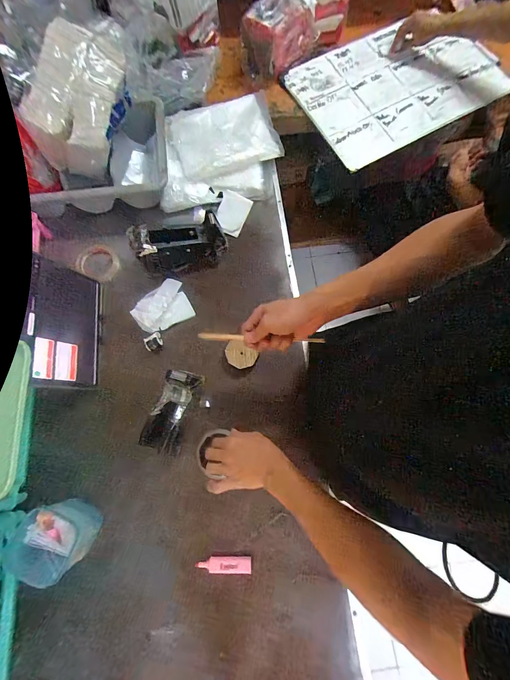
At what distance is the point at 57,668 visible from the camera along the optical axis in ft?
1.61

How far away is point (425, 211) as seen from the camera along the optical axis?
0.92 metres

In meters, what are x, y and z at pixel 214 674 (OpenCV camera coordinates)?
(-0.069, 0.568, 0.497)

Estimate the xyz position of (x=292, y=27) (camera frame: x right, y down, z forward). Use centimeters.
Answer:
(10.1, -85.2, 79.7)

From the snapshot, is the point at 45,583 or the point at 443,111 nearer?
the point at 45,583

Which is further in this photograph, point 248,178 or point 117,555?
point 248,178

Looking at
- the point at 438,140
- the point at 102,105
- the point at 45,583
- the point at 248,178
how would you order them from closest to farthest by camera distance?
the point at 45,583 < the point at 102,105 < the point at 248,178 < the point at 438,140

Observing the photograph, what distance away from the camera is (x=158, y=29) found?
0.83 metres

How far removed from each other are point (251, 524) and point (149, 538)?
0.19 m

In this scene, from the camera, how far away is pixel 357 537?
360 mm

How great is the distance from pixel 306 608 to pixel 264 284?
0.65m

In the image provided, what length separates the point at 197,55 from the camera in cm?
75.8

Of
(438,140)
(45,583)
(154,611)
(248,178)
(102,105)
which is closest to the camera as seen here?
(45,583)

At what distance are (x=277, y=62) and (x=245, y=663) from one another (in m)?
1.44

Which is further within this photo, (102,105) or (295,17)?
(295,17)

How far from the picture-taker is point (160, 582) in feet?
1.74

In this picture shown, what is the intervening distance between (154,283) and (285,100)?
0.68m

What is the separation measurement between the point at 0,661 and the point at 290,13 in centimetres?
150.7

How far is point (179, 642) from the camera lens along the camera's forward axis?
0.51m

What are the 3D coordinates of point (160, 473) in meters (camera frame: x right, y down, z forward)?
(-0.187, 0.265, 0.581)

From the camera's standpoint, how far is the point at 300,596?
532 mm

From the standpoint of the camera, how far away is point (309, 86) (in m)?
0.87

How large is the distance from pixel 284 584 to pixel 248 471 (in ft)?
0.83
